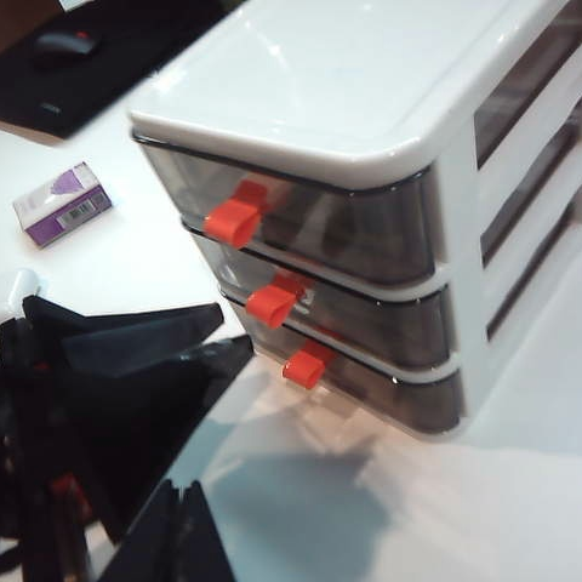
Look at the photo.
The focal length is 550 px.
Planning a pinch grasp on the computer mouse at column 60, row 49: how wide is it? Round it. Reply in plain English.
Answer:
A grasp on the computer mouse at column 60, row 49 requires a jaw opening of about 5 cm.
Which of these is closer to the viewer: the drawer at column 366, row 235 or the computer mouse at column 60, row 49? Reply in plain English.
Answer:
Of the drawer at column 366, row 235 and the computer mouse at column 60, row 49, the one in front from the camera's view is the drawer.
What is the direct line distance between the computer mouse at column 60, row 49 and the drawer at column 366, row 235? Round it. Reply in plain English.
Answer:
Measured in 3D, the distance from the computer mouse at column 60, row 49 to the drawer at column 366, row 235 is 68 cm.
